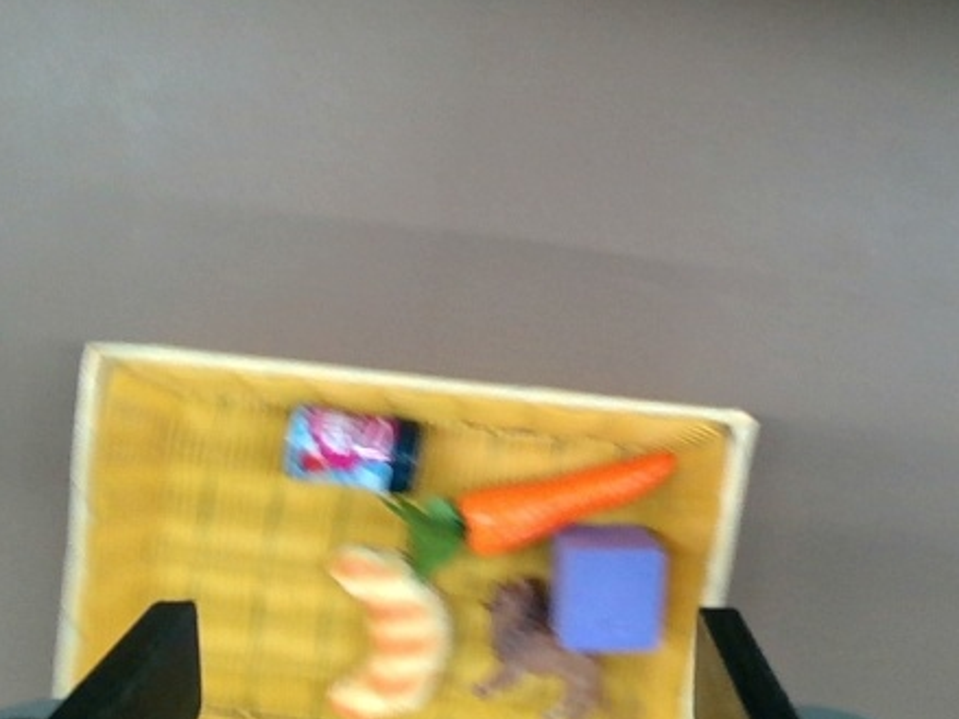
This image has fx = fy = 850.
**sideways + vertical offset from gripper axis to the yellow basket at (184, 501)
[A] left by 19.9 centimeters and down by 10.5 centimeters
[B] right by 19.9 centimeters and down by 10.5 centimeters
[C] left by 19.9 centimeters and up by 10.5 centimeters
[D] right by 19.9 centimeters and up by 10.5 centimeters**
A

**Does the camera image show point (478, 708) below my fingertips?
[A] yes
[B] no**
A

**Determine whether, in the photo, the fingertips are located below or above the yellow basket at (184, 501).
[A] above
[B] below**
B

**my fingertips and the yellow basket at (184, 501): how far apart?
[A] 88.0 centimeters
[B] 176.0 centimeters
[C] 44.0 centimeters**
C

